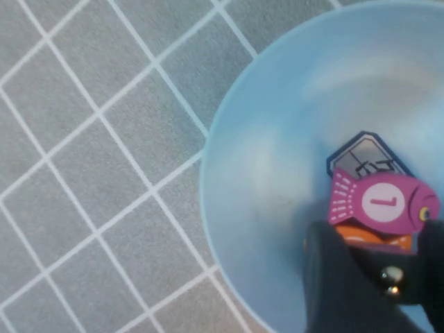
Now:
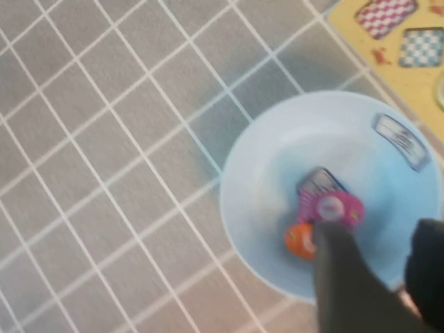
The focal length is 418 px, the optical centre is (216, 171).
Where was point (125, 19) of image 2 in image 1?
out of view
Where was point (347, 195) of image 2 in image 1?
[410, 181]
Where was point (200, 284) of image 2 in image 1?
[184, 300]
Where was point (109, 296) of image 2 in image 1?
[63, 308]
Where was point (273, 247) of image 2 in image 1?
[289, 258]
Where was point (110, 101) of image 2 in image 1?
[47, 31]
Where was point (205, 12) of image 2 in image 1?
out of view
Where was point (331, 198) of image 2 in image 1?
[384, 186]
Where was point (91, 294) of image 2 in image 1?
[41, 304]
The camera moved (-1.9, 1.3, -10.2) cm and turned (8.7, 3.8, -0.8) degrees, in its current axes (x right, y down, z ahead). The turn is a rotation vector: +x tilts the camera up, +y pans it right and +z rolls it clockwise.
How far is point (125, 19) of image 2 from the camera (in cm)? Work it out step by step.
Same point in image 1: out of view, so can't triangulate
Depth: about 32.0 cm
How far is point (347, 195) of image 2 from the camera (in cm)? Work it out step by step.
Same point in image 1: (410, 181)
Lens distortion: small
With the camera's turn undone = (410, 181) rotated by (-8.7, -3.8, 0.8) degrees = (379, 247)
Disparity in y = 247 - 195 = 52 px
Pixels from centre = 247 - 171 = 76 px
Depth = (focal length * move down - pixels from centre * move ahead) / disparity = (418 * 1.3 - 76 * (-10.2)) / 52 = (543.4 - (-775.2)) / 52 = 1318.6 / 52 = 25.4 cm
